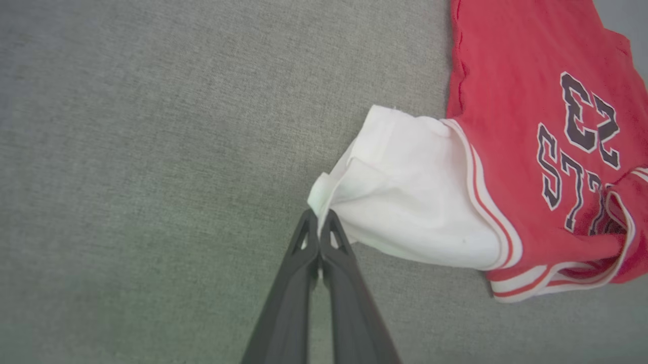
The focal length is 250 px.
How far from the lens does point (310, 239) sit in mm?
81

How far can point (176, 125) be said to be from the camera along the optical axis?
126 millimetres

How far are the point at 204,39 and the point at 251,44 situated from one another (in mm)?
26

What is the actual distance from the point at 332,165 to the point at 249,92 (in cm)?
6.1

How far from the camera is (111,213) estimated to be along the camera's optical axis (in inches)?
4.53

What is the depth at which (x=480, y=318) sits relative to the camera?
0.160 metres

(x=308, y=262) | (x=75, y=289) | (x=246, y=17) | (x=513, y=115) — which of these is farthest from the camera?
(x=513, y=115)

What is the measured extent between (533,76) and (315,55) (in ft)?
0.640

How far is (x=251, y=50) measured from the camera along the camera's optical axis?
0.468ft

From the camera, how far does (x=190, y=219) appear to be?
123mm

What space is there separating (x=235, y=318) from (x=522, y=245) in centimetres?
15.7

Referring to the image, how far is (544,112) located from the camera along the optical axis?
199 mm

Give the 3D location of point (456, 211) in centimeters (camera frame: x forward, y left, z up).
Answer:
(13.1, -7.2, -1.9)

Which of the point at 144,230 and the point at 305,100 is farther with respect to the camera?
the point at 305,100

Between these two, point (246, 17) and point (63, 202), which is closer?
point (63, 202)

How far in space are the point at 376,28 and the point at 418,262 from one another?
158mm

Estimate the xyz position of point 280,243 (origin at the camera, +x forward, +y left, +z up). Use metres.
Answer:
(0.131, 0.021, -0.036)

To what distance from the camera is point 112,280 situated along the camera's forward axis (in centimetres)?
11.2

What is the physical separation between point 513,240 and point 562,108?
6.47 inches

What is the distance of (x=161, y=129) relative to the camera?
0.124 meters

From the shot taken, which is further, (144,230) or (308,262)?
(144,230)

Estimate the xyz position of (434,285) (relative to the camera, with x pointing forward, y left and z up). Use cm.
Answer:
(15.1, -6.9, -6.8)

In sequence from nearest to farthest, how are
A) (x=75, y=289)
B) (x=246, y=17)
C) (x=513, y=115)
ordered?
1. (x=75, y=289)
2. (x=246, y=17)
3. (x=513, y=115)
